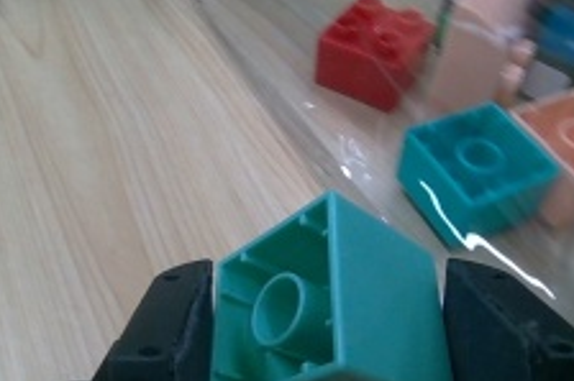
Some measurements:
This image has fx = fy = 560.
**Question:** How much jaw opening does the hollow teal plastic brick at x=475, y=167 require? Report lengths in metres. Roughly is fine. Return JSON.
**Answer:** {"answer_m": 0.04}

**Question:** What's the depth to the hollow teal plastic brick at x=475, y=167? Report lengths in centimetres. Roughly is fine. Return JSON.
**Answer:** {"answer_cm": 16}

